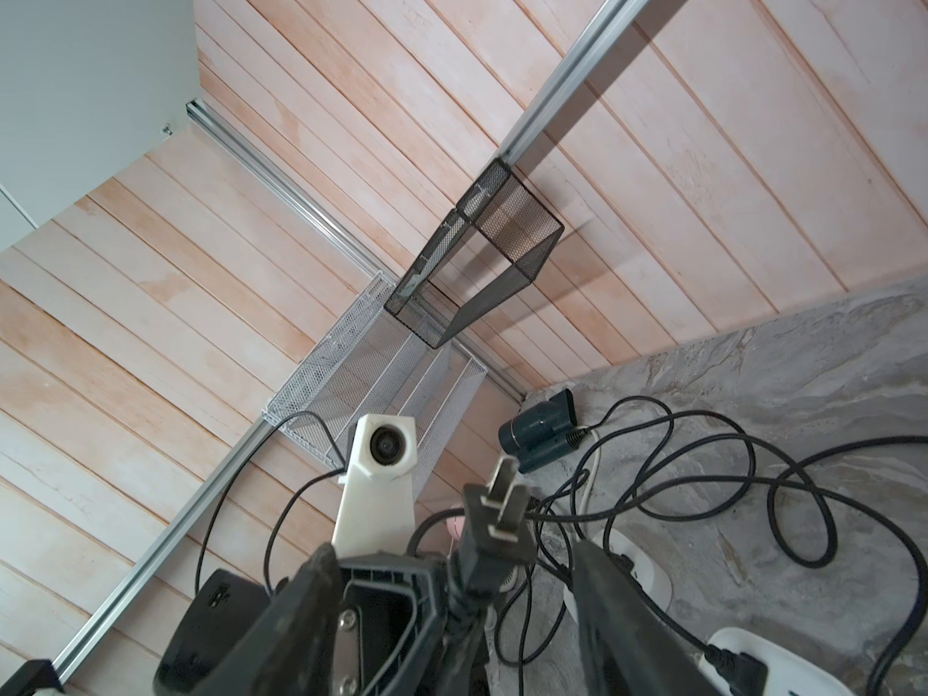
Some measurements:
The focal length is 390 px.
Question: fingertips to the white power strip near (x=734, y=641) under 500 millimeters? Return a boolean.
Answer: true

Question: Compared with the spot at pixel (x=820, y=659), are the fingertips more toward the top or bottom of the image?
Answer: top

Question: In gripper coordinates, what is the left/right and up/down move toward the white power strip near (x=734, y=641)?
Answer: right: 205 millimeters and down: 229 millimeters

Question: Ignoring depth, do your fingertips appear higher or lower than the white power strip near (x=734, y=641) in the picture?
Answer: higher

